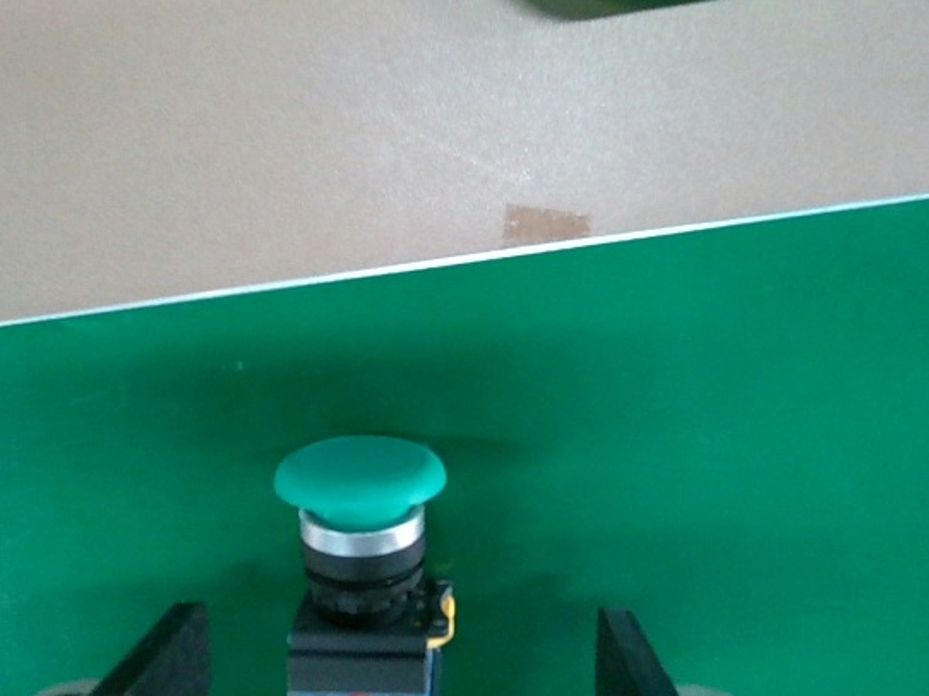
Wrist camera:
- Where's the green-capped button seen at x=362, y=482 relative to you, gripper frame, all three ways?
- Left: 10 millimetres, up: 38 millimetres, back: 8 millimetres
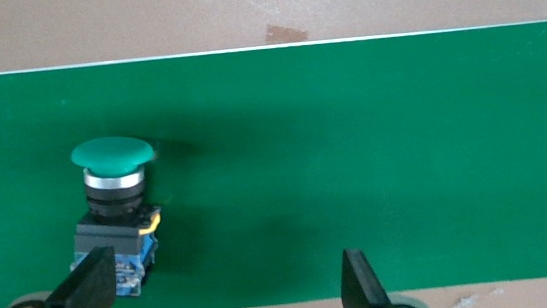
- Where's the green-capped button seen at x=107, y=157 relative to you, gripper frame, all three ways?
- Left: 65 millimetres, up: 36 millimetres, forward: 36 millimetres
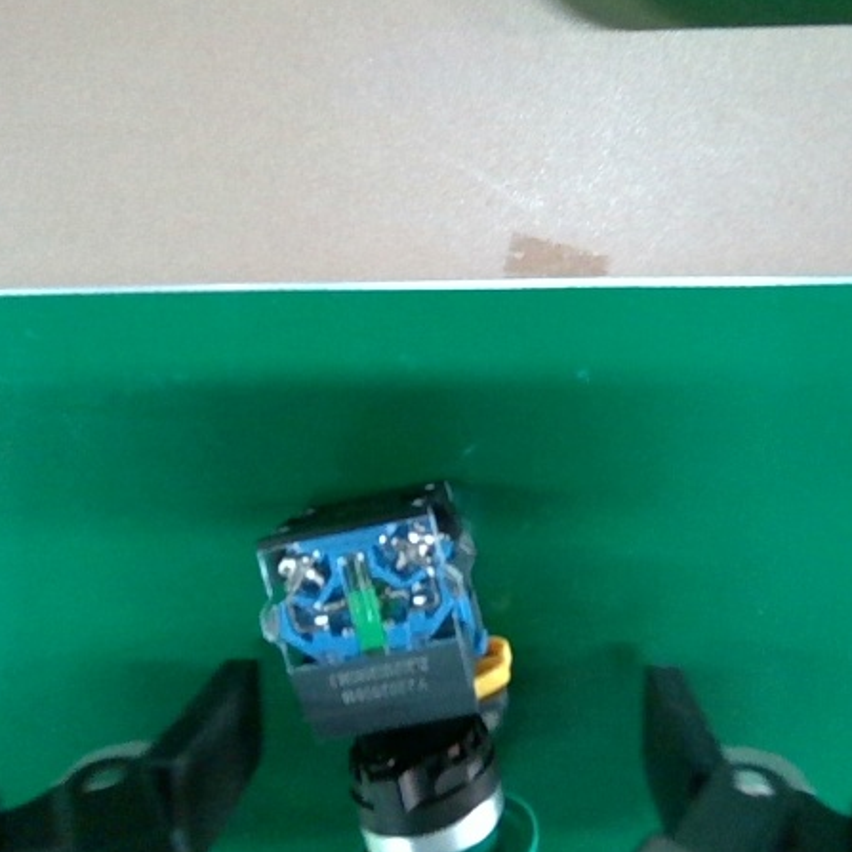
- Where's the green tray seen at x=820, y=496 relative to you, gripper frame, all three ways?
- Right: 76 millimetres, up: 45 millimetres, back: 7 millimetres
